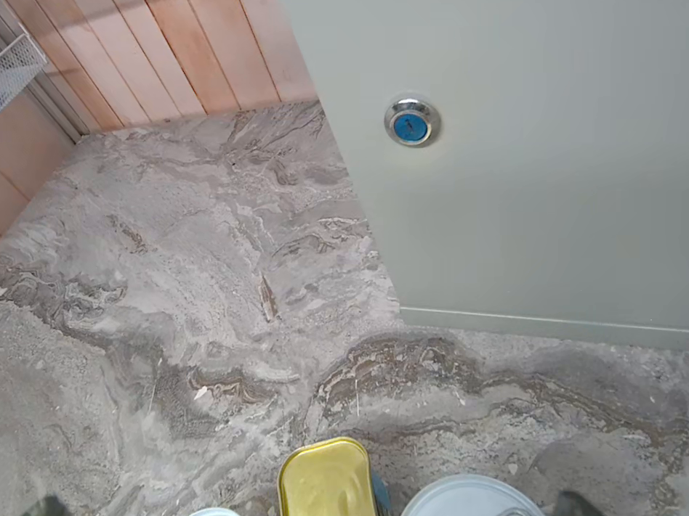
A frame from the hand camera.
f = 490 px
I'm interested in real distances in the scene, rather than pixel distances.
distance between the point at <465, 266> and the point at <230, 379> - 0.211 meters
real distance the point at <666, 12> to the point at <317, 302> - 0.300 meters
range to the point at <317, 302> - 0.415 meters
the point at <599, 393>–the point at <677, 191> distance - 0.131 meters
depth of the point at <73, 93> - 0.783 meters
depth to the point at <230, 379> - 0.396 meters
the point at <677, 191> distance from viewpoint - 0.224 meters
